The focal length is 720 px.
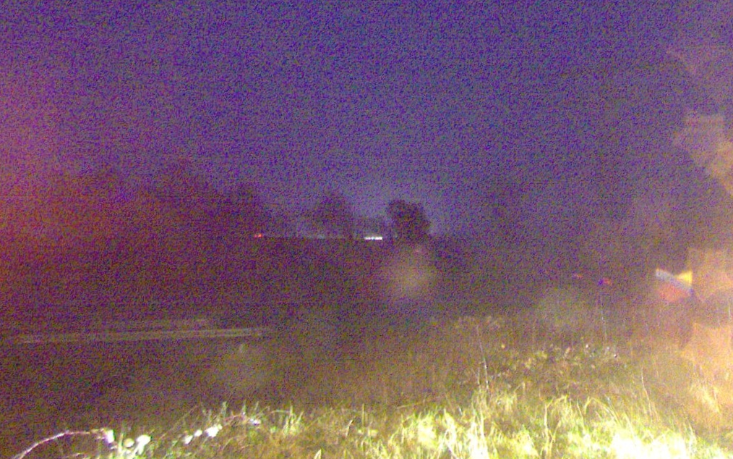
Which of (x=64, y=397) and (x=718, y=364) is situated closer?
(x=718, y=364)

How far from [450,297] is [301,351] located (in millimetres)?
37846

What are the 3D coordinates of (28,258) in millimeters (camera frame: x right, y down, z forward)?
(-33948, 2958, 79203)

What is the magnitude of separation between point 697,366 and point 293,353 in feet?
51.1

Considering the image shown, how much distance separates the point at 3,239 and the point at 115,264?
35.2ft

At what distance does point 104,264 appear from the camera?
271 feet

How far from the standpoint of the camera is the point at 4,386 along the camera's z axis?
84.4 ft

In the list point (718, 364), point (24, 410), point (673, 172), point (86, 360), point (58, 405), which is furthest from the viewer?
point (86, 360)

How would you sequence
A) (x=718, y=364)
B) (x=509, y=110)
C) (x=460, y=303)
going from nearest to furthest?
(x=509, y=110) → (x=718, y=364) → (x=460, y=303)

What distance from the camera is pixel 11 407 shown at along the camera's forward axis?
24.6 meters

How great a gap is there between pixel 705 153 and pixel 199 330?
28.3 meters

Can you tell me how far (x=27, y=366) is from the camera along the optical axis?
27689 millimetres

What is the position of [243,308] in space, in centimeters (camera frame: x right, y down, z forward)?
(-815, 519, 5059)

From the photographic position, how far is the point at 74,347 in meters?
29.0

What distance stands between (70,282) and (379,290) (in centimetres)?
3237

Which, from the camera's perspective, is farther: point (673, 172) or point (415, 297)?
point (415, 297)

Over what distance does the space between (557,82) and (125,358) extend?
93.0 ft

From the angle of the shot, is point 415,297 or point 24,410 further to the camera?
point 415,297

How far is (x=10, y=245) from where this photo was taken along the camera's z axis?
80041 mm

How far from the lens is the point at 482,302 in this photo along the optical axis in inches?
2168

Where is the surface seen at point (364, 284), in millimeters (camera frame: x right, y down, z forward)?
(42, 5733, 78636)

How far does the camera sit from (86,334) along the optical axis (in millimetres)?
29649

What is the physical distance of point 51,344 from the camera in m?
28.6
